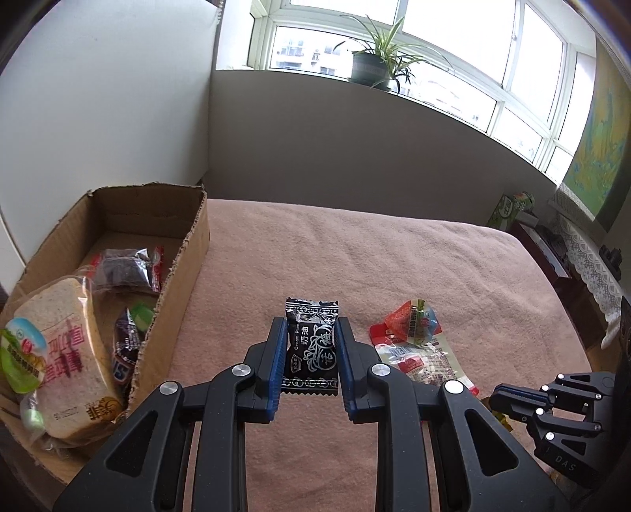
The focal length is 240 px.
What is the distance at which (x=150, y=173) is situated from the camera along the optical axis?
13.88 inches

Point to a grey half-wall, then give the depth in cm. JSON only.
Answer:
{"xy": [355, 166], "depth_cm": 68.3}

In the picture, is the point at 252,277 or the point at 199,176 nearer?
the point at 252,277

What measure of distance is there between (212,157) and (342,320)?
2.311 ft

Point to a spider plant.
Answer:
(379,59)

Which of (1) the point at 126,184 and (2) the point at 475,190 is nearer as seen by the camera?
(1) the point at 126,184

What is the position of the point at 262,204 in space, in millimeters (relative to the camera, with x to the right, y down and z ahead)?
(-65, -79, 316)

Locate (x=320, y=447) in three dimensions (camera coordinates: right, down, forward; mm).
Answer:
(6, 125, 130)

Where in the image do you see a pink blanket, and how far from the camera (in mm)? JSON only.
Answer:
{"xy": [355, 256], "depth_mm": 268}

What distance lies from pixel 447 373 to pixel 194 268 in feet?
0.785

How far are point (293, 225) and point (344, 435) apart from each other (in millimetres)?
231

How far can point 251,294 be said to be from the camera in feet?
0.690

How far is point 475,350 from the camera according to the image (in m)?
0.200

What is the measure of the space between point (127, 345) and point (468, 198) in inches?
39.34

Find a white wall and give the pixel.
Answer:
(99, 99)

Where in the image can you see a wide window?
(418,73)

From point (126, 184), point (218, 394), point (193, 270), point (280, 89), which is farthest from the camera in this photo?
point (280, 89)

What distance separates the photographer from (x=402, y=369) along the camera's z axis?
173 millimetres

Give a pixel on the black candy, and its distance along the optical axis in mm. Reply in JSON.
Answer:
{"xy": [312, 351], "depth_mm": 110}

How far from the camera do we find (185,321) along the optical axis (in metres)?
0.179

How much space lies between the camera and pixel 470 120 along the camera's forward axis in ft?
3.822

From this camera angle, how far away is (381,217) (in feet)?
1.108

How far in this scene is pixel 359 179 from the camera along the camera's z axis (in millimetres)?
714
